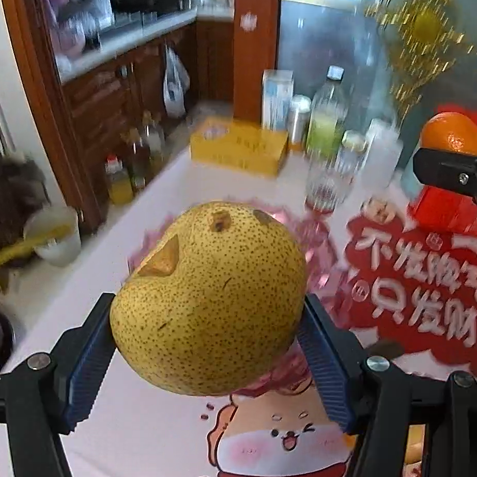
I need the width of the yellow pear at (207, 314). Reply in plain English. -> A grasp on the yellow pear at (207, 314) requires a jaw opening of about 5.3 cm.
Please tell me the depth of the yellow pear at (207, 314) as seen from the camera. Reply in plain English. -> Looking through the camera, the yellow pear at (207, 314) is about 8.3 cm away.
